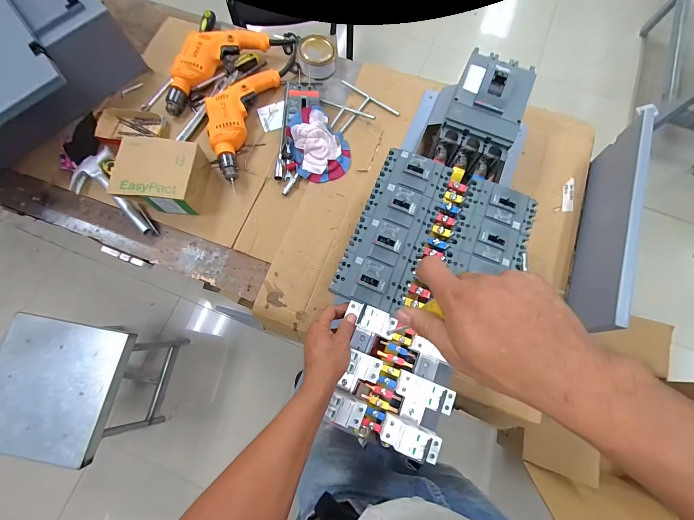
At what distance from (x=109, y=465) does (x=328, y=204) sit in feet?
5.01

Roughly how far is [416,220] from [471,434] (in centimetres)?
108.5

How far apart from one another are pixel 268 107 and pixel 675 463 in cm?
88.7

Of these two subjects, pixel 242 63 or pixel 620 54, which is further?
pixel 620 54

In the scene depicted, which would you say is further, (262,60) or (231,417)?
(231,417)

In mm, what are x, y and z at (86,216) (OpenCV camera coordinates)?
(-614, -103, 702)

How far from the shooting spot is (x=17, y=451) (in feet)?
2.74

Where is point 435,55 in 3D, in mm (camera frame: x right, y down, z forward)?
(562, -1292, 1886)

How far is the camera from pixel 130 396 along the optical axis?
1.21 m

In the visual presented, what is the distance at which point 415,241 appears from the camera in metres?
0.52

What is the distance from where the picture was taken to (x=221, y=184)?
72.3 cm

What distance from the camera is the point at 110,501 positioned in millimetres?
1304

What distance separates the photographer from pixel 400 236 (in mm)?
517

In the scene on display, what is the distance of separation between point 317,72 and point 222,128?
30.9 centimetres

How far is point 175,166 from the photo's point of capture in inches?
24.71

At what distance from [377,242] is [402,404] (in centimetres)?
27.9

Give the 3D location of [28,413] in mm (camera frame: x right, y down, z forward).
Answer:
(-926, 447, 866)

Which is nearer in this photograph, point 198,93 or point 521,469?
point 198,93

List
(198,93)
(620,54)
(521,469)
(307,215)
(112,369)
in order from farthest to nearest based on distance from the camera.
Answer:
(620,54) → (521,469) → (112,369) → (198,93) → (307,215)

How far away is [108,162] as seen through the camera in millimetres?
699

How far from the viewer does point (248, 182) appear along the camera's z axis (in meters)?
0.73

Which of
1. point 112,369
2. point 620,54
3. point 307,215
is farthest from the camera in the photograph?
point 620,54

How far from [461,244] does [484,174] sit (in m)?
0.22
